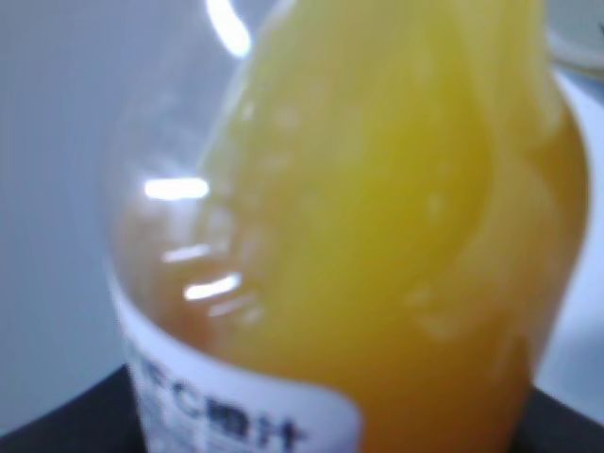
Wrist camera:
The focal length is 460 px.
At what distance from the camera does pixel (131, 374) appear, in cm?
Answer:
8.3 cm
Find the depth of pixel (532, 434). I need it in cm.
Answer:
6.5 cm
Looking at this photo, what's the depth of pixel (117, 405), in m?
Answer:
0.073 m
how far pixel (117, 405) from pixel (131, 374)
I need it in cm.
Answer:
1.0 cm
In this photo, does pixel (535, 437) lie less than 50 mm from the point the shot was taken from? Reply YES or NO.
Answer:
NO
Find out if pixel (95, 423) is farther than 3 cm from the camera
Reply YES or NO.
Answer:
YES
